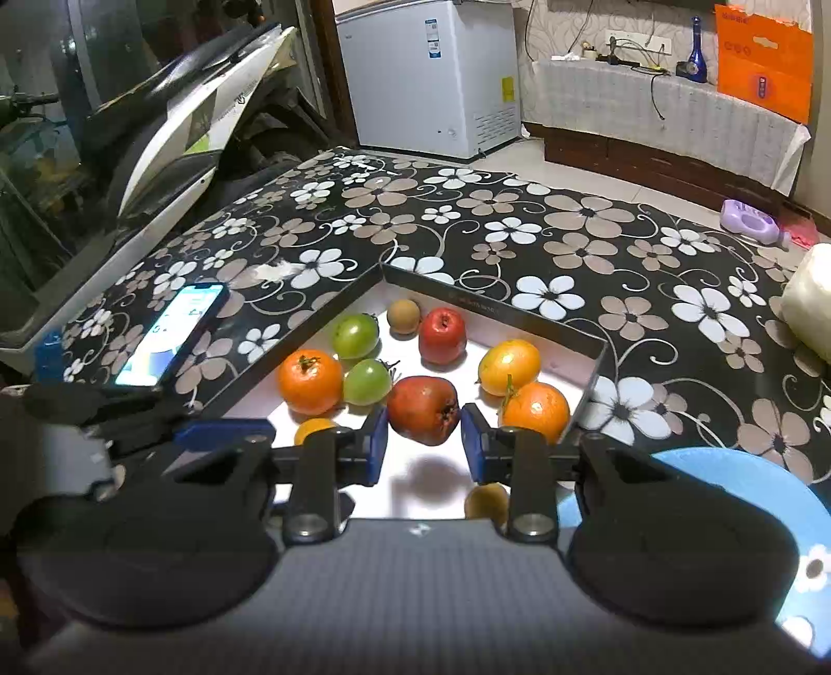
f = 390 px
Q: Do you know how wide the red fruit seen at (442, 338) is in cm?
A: About 3.0 centimeters
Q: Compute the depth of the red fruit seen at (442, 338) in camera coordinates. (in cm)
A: About 24.0 centimeters
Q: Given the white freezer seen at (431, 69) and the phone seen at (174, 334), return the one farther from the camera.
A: The white freezer
